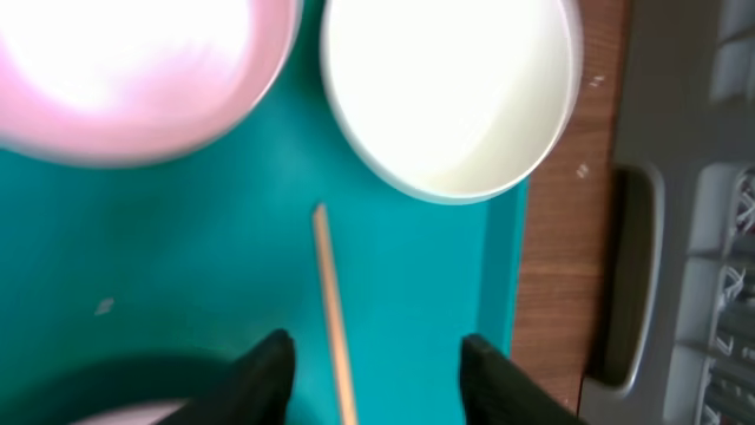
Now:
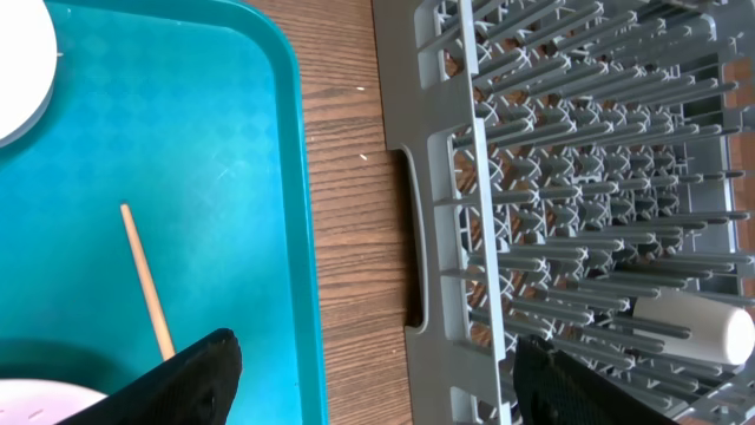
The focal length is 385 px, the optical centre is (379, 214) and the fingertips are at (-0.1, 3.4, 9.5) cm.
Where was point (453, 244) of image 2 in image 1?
[707, 311]
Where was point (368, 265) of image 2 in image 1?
[561, 300]
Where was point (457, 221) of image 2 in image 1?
[720, 285]
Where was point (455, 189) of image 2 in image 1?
[728, 241]
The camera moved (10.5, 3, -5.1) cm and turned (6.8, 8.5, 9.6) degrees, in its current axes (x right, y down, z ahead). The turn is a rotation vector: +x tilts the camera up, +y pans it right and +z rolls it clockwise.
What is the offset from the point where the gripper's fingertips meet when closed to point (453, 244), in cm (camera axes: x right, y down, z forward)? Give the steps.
Same point in image 1: (707, 311)
Lens distortion: small
With the camera's turn undone = (707, 311) rotated by (-6.8, -8.5, -9.6) degrees = (640, 300)
Parallax in x = 640 - 453 = 187 px
Pixels from centre = 640 - 379 = 261 px
Depth = (focal length × move right - pixels from centre × move ahead) / parallax = (385 × 10.5 - 261 × (-5.1)) / 187 = (4042.5 - (-1331.1)) / 187 = 5373.6 / 187 = 28.7 cm
Right of the camera = (x - centre x) × depth / focal length = (453 - 379) × 28.7 / 385 = 5.5 cm
Down from the camera = (y - centre y) × depth / focal length = (244 - 214) × 28.7 / 385 = 2.2 cm
Offset = (right, down, depth) - fingertips = (5.5, 2.2, 28.7) - (-0.1, 3.4, 9.5) = (5.6, -1.2, 19.2) cm
If I closed now, would that point be between the fingertips? no
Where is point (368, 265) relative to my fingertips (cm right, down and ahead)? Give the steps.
Same point in image 1: (561, 300)
Lens distortion: small
With the camera's turn undone = (561, 300) rotated by (-6.8, -8.5, -9.6) degrees = (514, 316)
Parallax in x = 514 - 368 = 146 px
Pixels from centre = 514 - 379 = 135 px
Depth = (focal length × move right - pixels from centre × move ahead) / parallax = (385 × 10.5 - 135 × (-5.1)) / 146 = (4042.5 - (-688.5)) / 146 = 4731 / 146 = 32.4 cm
Right of the camera = (x - centre x) × depth / focal length = (368 - 379) × 32.4 / 385 = -0.9 cm
Down from the camera = (y - centre y) × depth / focal length = (265 - 214) × 32.4 / 385 = 4.3 cm
Offset = (right, down, depth) - fingertips = (-0.9, 4.3, 32.4) - (-0.1, 3.4, 9.5) = (-0.8, 0.9, 22.9) cm
If I closed now, would that point be between the fingertips? no
